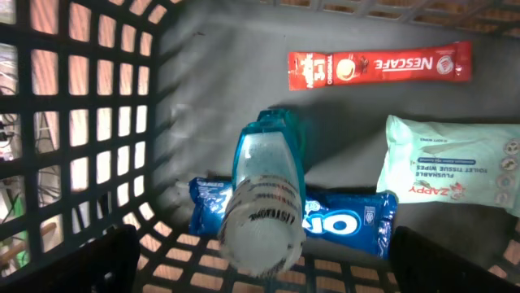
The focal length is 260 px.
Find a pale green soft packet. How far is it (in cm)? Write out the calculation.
Location: (452, 161)
Edges: (448, 202), (457, 123)
Apparent span = sqrt((457 - 448)**2 + (202 - 123)**2) = 80 px
True span ~ 7.2 cm
Distance = focal length * true span / apparent span = 260 * 7.2 / 80 = 23.4 cm
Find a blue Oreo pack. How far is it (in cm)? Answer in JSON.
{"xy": [347, 219], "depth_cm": 24.5}
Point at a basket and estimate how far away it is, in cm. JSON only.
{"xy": [138, 82], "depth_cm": 23.6}
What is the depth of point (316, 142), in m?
0.259
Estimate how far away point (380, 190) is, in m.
0.252
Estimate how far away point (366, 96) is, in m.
0.246
